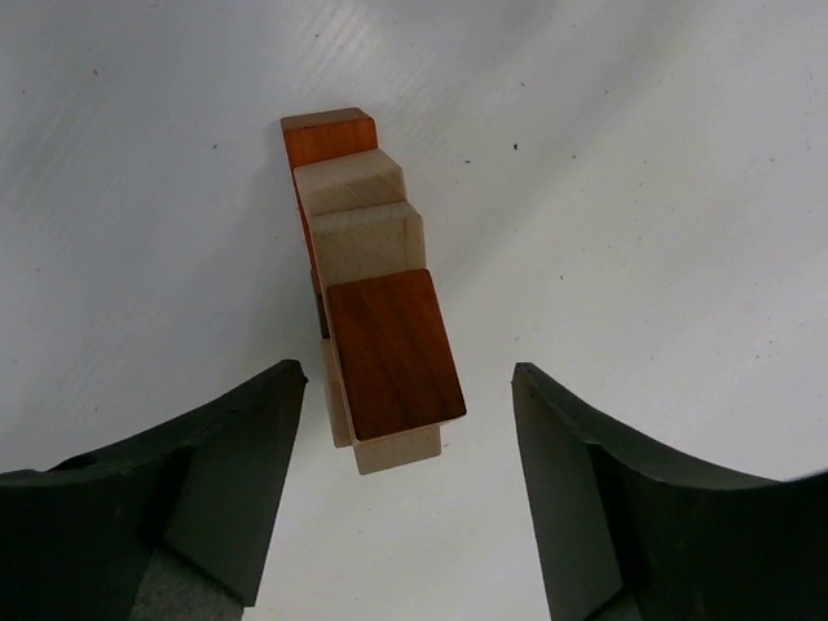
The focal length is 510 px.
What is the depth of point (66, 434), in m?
0.217
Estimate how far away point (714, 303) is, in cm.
28.7
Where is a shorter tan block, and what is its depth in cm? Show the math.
Location: (392, 452)
Edge pixels: (356, 460), (440, 440)
Size in the image = √((440 - 356)² + (460 - 440)²) = 86 px
Real size ≈ 2.9 cm
Distance from the camera = focal length · real size / size in the image = 510 · 2.9 / 86 = 17.2 cm
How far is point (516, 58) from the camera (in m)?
0.195
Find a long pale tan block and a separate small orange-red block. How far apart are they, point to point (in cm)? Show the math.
Long pale tan block: at (360, 180), depth ≈ 14.3 cm
Separate small orange-red block: at (401, 382), depth ≈ 13.1 cm
Offset across the image ≈ 5.6 cm
Depth offset = 14.3 - 13.1 = 1.2 cm
Straight-line distance = √(offset across the image² + depth offset²) = √(5.6² + 1.2²) = 5.7 cm
